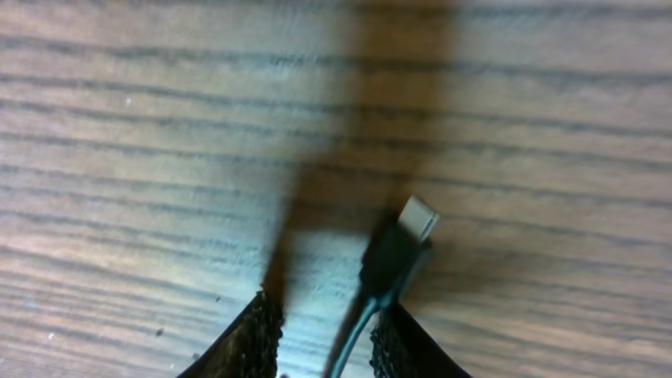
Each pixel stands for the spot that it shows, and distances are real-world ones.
How far are pixel column 477, row 87 and pixel column 216, row 254 from each other? Tell me briefly. It comes to 3.0 inches.
Report the depth value at pixel column 601, row 269. Tell me briefly. Pixel column 601, row 269 sits about 3.4 inches away.
Does the gap between the lens and pixel column 534, row 152 exceed 6 inches? True or false? false
pixel column 213, row 200 further than 2 inches from cam
True or false? true
Estimate how far from the lens pixel column 477, row 87 is. Tell me briefly. 2.8 inches or so.
